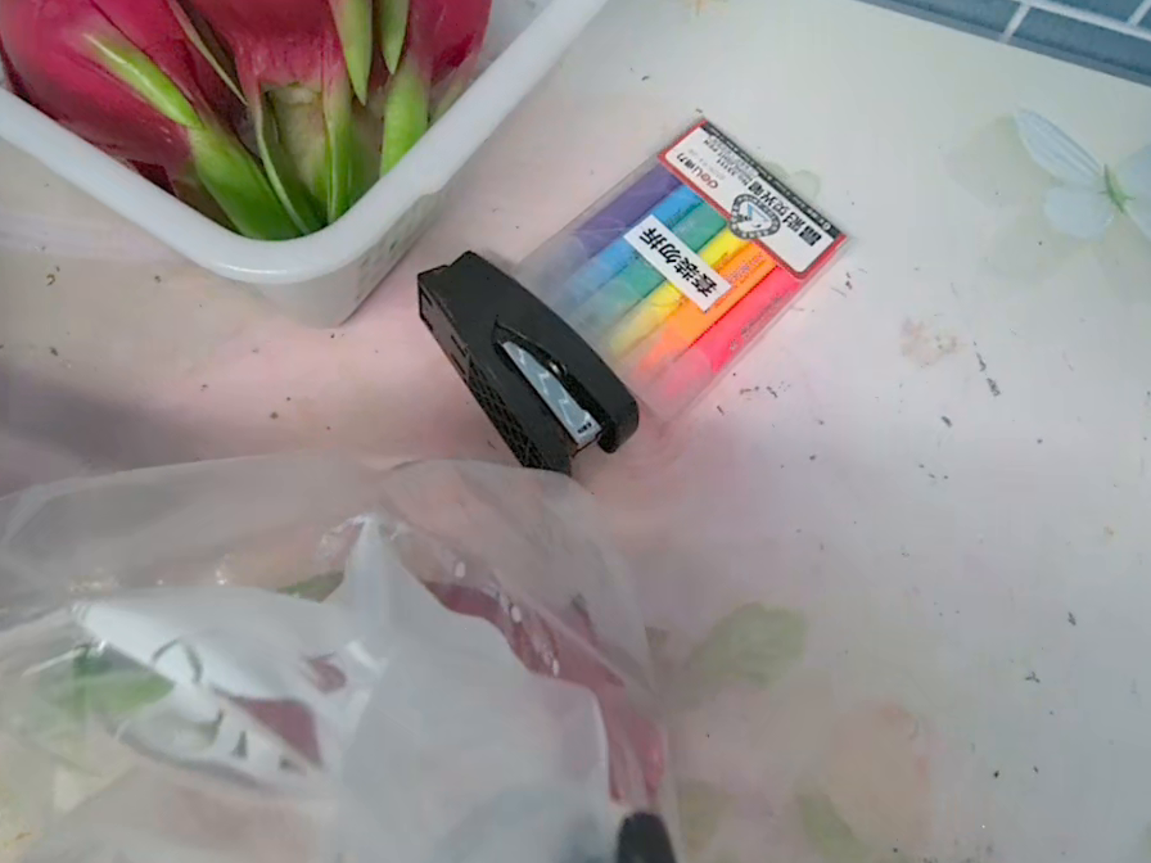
Operator: Does the highlighter pack measure less than 3in from side to side?
Options: Yes | No
Robot: No
Operator: How far back from the lens is the highlighter pack?
Options: 33.5in | 15.6in | 71.9in
Robot: 15.6in
